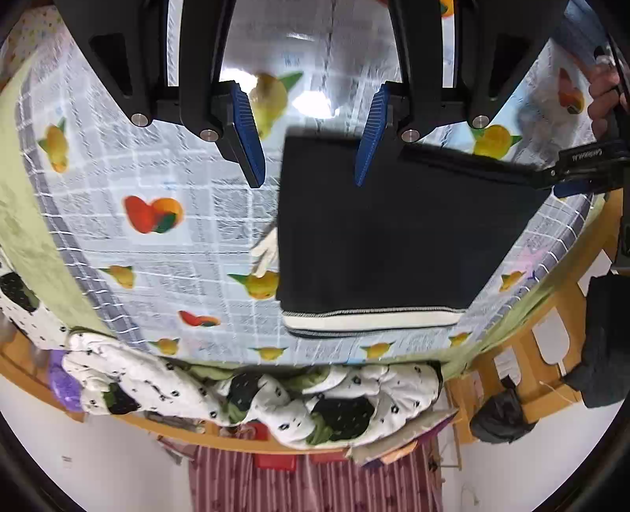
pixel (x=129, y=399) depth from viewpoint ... 629mm
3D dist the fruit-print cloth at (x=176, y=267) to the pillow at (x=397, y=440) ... 743mm
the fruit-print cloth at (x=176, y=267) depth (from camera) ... 300mm
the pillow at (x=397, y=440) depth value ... 514mm
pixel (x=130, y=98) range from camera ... 50mm
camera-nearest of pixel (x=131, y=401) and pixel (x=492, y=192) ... pixel (x=492, y=192)
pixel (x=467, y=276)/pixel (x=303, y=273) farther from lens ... pixel (x=467, y=276)
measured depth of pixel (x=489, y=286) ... 389mm
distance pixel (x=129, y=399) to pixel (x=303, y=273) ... 1034mm
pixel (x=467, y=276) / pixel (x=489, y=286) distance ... 182mm
